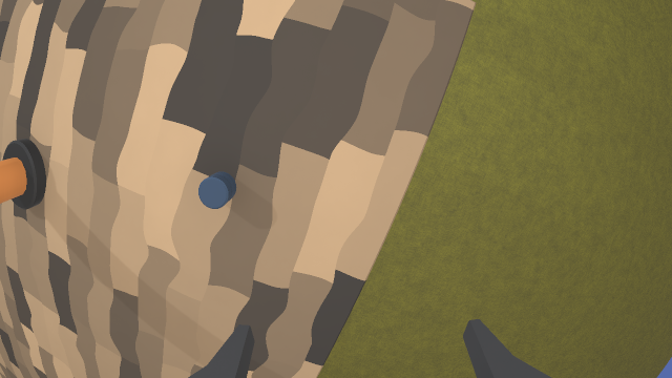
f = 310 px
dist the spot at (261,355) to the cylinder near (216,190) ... 210mm
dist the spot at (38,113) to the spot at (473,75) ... 1222mm
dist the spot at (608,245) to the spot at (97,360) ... 2074mm
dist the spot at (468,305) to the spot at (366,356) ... 534mm
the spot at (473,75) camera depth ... 1039mm
